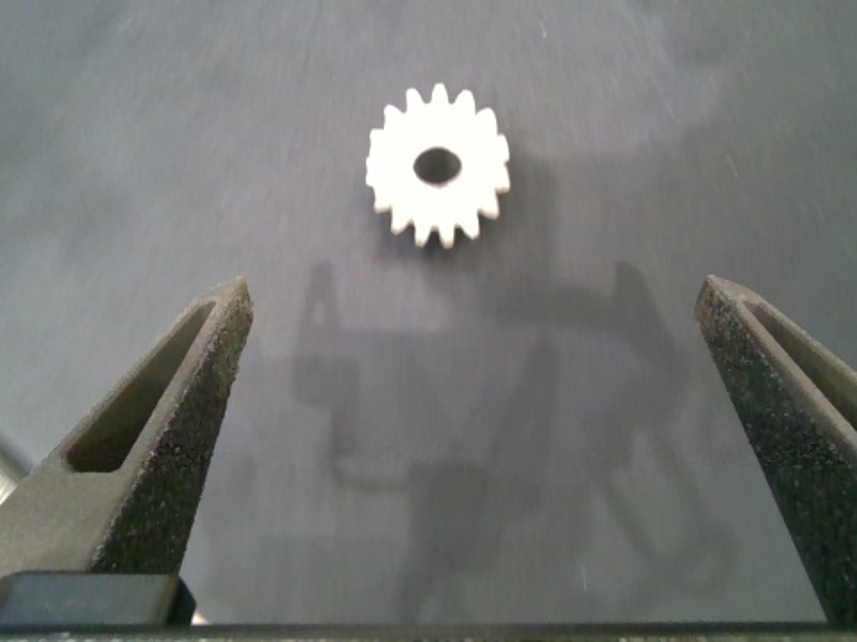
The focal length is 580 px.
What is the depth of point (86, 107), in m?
0.206
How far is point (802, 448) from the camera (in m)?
0.089
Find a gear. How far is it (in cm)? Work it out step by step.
Location: (438, 181)
Edge pixels: (438, 84), (438, 234)
Size in pixels = 234 - 84 = 150 px
Real size ~ 4.4 cm
Distance from the camera = focal length * real size / size in pixels = 580 * 4.4 / 150 = 17.0 cm
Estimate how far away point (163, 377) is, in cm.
9.9
